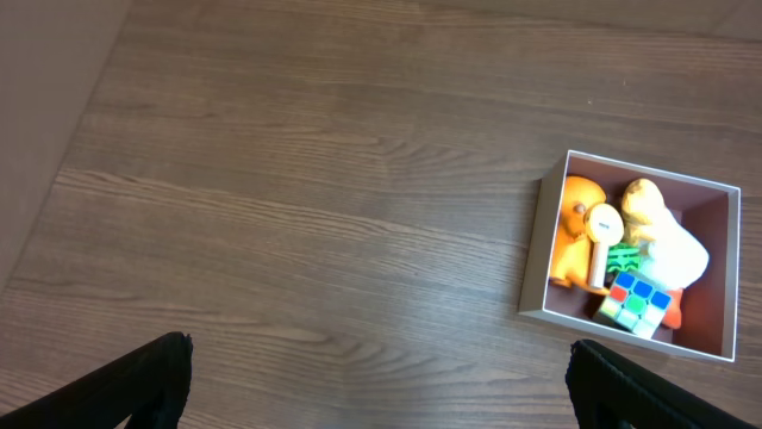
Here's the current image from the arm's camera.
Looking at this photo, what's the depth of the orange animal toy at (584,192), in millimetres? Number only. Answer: 467
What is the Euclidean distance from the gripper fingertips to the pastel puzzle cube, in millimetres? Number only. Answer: 441
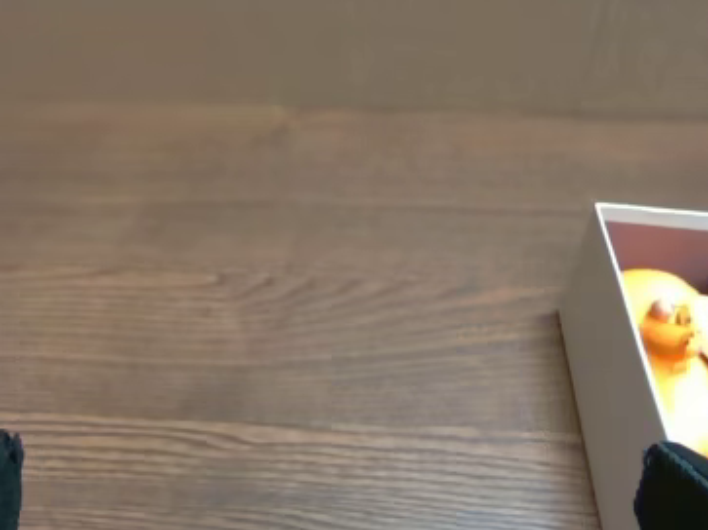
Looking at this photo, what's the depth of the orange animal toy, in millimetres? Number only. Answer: 299
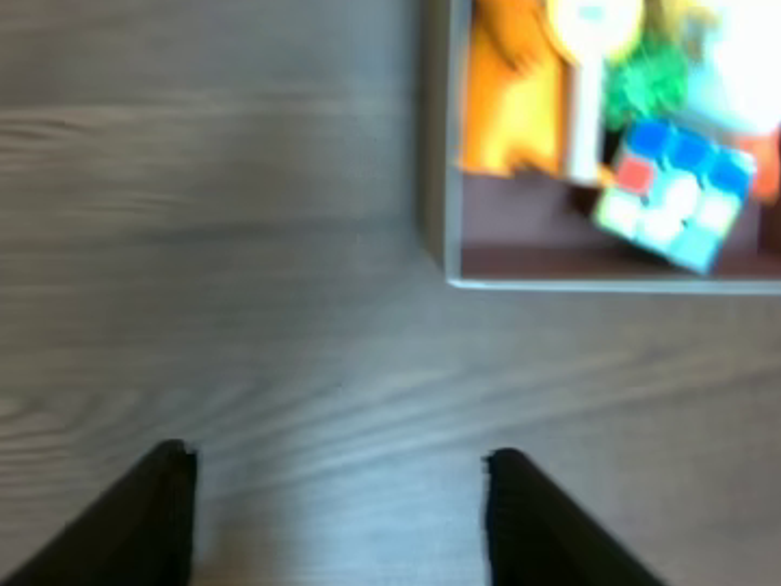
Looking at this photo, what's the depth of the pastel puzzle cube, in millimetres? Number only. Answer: 322
